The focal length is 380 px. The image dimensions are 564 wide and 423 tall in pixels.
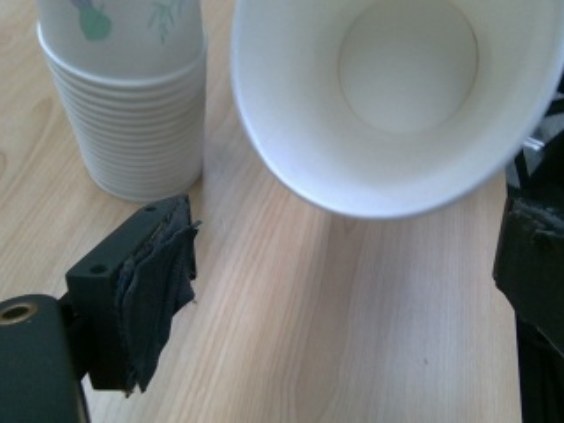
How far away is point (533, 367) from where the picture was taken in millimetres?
246

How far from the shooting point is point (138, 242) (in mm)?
77

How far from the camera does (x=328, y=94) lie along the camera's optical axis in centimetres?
13.4

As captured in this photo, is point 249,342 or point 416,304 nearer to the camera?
point 249,342

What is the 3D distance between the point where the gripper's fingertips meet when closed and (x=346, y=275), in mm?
137

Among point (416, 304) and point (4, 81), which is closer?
point (416, 304)

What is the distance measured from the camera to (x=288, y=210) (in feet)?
0.854

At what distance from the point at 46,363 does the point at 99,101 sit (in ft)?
0.485

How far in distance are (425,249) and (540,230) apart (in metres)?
0.192

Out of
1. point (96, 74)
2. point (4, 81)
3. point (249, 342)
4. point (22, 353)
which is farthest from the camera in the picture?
point (4, 81)

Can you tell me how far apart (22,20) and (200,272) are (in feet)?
0.820

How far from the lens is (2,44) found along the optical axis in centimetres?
28.9

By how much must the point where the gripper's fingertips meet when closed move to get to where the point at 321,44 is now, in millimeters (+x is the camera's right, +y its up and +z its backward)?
(-4, 63, -15)

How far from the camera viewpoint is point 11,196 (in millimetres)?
231

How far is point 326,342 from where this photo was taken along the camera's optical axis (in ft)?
0.720

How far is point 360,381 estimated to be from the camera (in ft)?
0.693

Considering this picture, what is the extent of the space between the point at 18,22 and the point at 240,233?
243 millimetres

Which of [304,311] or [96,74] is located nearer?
[96,74]

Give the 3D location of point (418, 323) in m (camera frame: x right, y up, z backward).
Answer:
(0.086, -0.070, -0.235)

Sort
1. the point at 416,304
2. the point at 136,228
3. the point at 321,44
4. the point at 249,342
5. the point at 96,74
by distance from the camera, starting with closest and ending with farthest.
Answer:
the point at 136,228 → the point at 321,44 → the point at 96,74 → the point at 249,342 → the point at 416,304

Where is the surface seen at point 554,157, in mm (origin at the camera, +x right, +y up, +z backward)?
(296, 59, -395)

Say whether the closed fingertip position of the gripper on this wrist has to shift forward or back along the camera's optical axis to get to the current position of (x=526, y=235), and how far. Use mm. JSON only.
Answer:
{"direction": "back", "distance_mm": 29}

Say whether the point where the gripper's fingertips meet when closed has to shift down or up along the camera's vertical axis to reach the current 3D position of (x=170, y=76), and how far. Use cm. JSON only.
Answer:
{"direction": "up", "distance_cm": 6.7}

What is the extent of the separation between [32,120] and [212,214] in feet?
0.440

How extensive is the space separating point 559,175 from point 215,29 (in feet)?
1.232

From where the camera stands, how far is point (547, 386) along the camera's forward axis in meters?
0.238

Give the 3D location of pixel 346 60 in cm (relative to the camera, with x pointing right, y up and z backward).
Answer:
(2.4, 5.5, -13.8)
